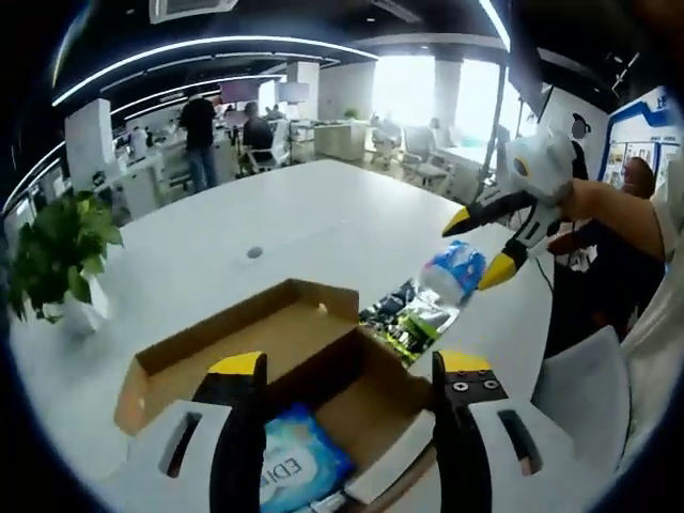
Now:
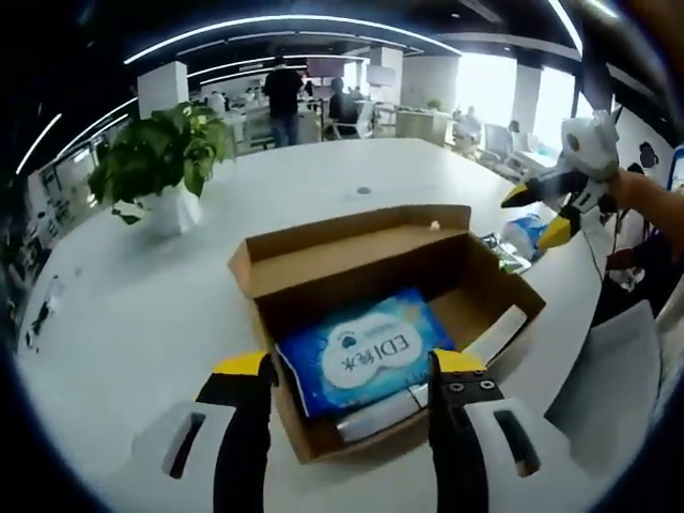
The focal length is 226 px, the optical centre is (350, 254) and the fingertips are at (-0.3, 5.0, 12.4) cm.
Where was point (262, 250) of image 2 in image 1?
[155, 363]
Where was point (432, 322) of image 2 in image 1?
[324, 439]
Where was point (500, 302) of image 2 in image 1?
[410, 404]
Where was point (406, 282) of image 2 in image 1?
[292, 397]
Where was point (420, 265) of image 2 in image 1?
[306, 375]
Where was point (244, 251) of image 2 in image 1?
[135, 372]
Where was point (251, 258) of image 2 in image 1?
[146, 372]
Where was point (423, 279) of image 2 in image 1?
[314, 383]
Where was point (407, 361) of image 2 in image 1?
[303, 482]
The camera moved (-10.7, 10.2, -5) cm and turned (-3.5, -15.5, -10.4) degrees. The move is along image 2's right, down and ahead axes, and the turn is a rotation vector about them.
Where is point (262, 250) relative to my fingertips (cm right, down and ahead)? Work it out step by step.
Same point in image 1: (155, 363)
Lens distortion: too large to triangulate
Depth ≈ 33.2 cm
Right of the camera ≈ -13.6 cm
Down from the camera ≈ -0.6 cm
Offset = (right, down, depth) - fingertips = (-13.6, -0.6, 33.2) - (-0.3, 5.0, 12.4) = (-13.3, -5.6, 20.8) cm
Between the fingers? no
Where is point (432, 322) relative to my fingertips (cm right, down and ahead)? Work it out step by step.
Same point in image 1: (324, 439)
Lens distortion: too large to triangulate
Depth ≈ 24.6 cm
Right of the camera ≈ 9.7 cm
Down from the camera ≈ 8.0 cm
Offset = (right, down, depth) - fingertips = (9.7, 8.0, 24.6) - (-0.3, 5.0, 12.4) = (10.0, 3.0, 12.2) cm
Between the fingers? no
